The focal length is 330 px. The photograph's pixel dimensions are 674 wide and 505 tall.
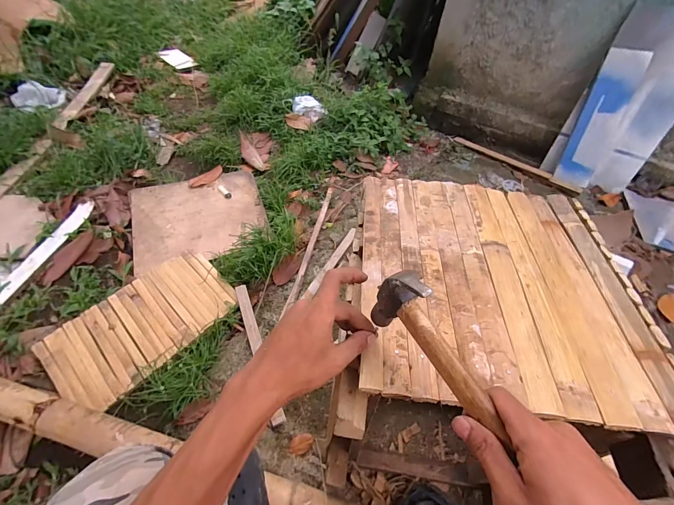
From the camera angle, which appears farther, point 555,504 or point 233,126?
point 233,126

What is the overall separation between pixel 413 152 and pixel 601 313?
49.95 inches

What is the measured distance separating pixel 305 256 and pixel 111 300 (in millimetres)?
575

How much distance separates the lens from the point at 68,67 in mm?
1787

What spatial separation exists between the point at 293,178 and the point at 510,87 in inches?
42.71

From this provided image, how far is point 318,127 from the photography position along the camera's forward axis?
4.852 ft

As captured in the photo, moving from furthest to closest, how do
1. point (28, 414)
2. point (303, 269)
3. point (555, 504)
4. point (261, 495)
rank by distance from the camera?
point (303, 269) > point (28, 414) > point (261, 495) > point (555, 504)

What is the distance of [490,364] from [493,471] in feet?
0.466

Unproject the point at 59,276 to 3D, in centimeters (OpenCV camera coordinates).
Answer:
(-85.7, 7.5, 100.7)

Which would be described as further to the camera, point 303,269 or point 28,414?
point 303,269

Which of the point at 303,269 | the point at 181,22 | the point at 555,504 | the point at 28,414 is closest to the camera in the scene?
the point at 555,504

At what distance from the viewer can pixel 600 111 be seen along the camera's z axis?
1.293m

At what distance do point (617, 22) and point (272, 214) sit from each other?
4.754ft

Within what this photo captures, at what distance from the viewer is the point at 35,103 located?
1.641 meters

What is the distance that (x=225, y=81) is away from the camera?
5.638 feet

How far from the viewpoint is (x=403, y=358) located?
1.145 ft

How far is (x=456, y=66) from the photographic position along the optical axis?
1.542 metres

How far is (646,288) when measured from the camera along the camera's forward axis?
110.3 cm

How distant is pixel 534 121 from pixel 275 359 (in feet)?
5.522

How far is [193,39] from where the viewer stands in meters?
2.111

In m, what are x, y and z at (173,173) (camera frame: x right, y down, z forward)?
(-0.677, -0.329, 1.352)

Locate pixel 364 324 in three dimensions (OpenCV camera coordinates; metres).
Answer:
(0.030, 0.077, 0.348)

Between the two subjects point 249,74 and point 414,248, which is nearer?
point 414,248
